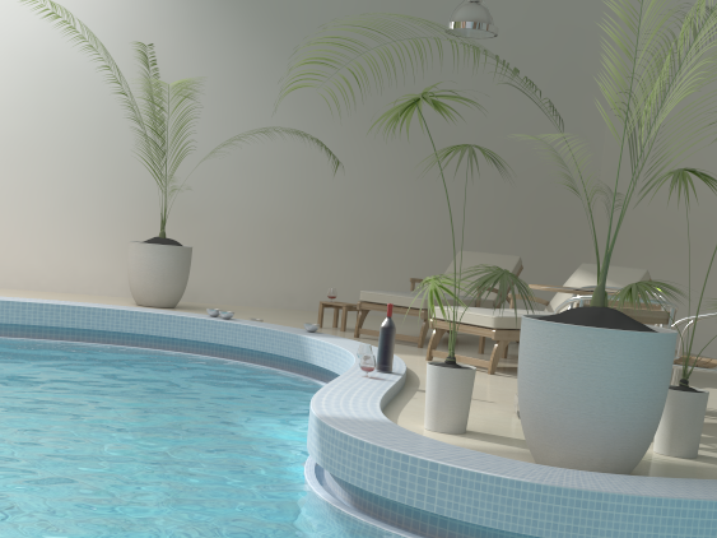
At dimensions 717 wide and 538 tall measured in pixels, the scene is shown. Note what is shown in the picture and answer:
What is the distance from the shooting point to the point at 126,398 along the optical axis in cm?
724

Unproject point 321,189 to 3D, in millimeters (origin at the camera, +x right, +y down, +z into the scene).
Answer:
(-424, -904, 13024)

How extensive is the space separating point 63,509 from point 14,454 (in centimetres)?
101

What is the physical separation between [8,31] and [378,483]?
8950 millimetres

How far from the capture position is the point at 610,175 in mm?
13766

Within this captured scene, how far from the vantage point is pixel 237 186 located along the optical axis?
12754 millimetres

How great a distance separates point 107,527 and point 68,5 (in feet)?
29.6

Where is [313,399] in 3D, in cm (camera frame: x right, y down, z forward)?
(-23, 66, 568)

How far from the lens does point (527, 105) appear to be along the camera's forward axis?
44.9ft

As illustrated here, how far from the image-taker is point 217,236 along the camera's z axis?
12716 mm

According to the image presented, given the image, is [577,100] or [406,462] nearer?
[406,462]

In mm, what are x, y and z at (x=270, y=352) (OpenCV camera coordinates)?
(-737, 700, 9429)

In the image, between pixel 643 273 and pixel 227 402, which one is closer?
pixel 227 402

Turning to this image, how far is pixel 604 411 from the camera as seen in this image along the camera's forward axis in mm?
4572

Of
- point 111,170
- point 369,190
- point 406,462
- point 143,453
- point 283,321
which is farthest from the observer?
point 369,190

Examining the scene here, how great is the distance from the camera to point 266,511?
4.67 metres

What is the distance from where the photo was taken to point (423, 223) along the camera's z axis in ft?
44.0

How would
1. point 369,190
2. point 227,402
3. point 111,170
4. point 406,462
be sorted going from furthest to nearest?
point 369,190
point 111,170
point 227,402
point 406,462

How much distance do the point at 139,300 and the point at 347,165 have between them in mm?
3043

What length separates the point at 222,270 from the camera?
1275 cm

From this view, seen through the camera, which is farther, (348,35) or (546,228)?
(546,228)

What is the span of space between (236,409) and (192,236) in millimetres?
5696

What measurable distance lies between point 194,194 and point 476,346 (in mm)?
3921
